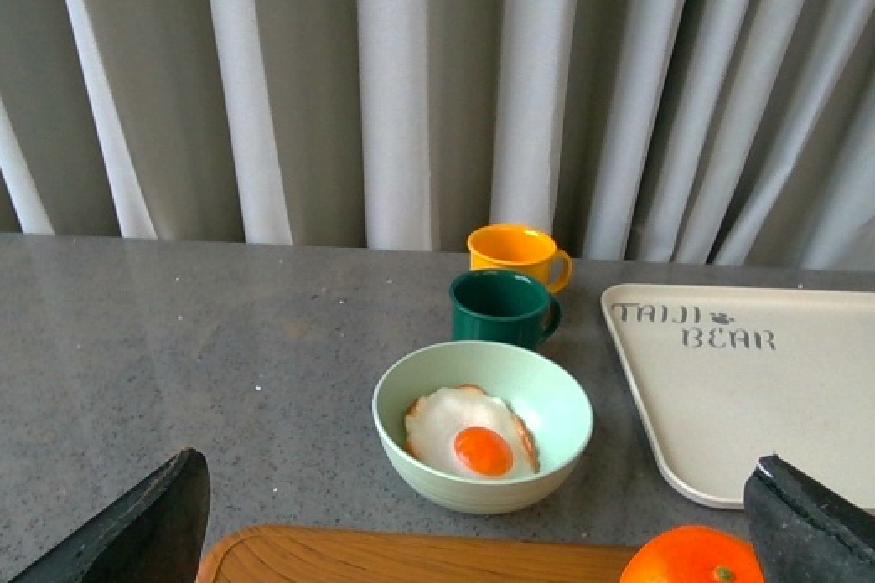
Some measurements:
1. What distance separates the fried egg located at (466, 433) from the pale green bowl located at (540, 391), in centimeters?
6.3
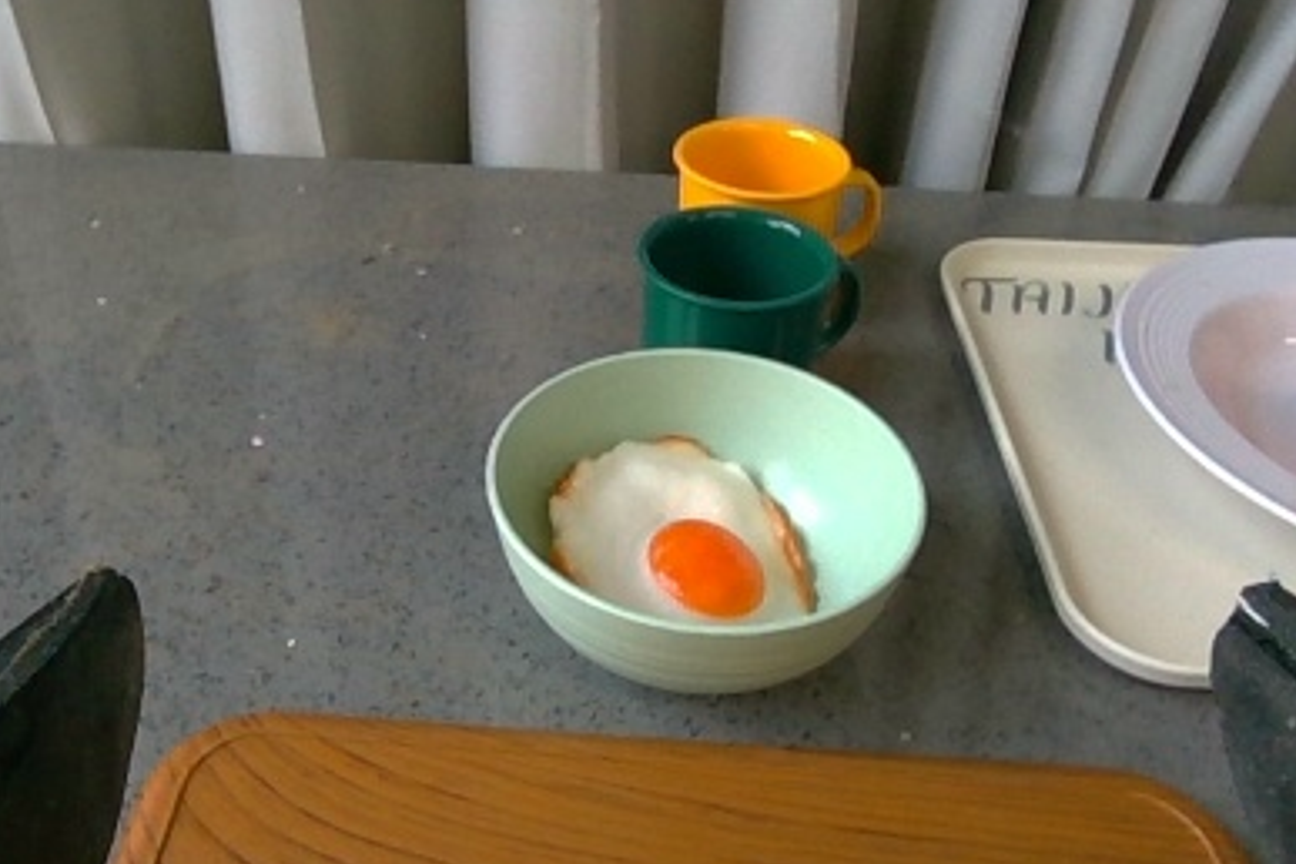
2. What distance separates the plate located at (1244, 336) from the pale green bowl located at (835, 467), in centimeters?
23.2
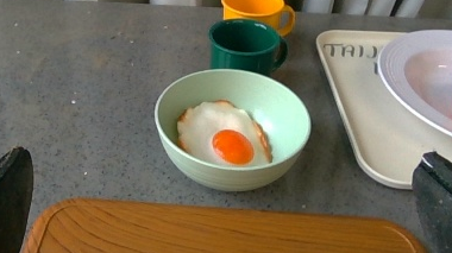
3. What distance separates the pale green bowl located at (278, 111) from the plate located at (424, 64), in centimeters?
23.2
